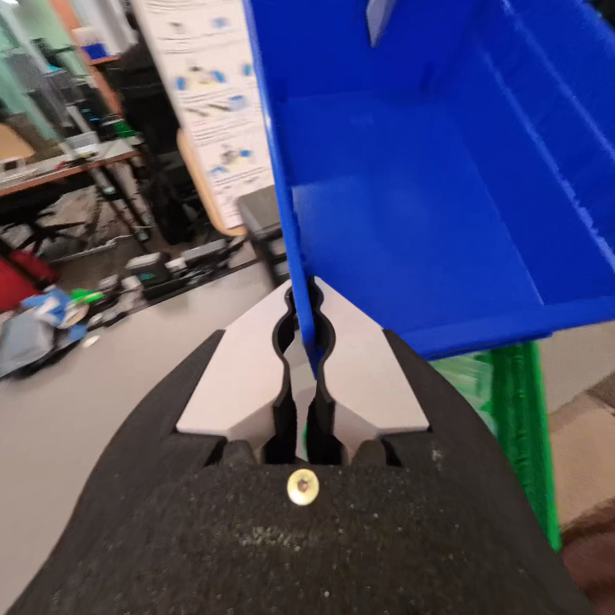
> What's the distance from my viewpoint to pixel (436, 71)? Roughly is fine.
26 centimeters
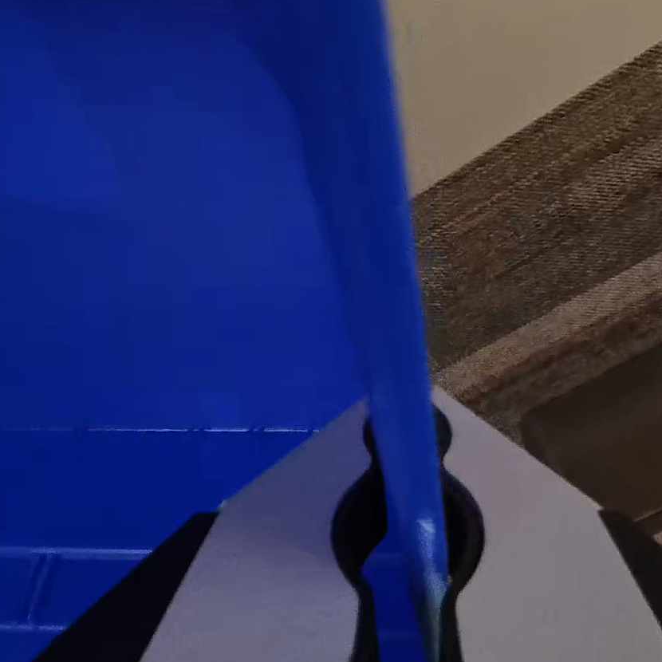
> What's the distance from my viewpoint to pixel (529, 167)? Roughly is fine.
100 centimeters
